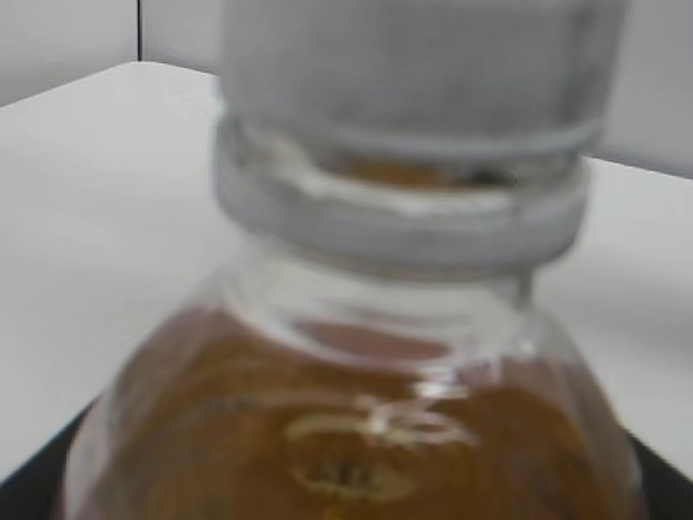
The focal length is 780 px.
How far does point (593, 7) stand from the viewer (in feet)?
1.949

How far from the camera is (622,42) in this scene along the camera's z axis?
597 mm

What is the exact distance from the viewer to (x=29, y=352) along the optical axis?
0.351m

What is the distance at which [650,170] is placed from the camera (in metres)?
0.636

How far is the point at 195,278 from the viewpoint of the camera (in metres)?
0.420

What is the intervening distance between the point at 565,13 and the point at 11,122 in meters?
0.427

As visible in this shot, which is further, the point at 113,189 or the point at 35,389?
the point at 113,189

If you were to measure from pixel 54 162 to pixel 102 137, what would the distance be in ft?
0.186

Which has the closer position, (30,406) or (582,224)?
(30,406)

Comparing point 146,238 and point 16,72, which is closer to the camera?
point 146,238

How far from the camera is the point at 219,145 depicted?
1.853 feet

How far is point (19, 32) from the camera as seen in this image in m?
0.634

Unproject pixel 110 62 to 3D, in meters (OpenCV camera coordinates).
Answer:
(-0.226, -0.189, 0.732)

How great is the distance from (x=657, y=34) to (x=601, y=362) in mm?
315

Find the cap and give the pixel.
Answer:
(424, 13)

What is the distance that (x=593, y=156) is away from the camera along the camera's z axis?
2.128 ft

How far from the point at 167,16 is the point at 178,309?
0.437 metres

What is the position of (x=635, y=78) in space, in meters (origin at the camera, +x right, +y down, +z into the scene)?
(0.224, -0.142, 0.612)
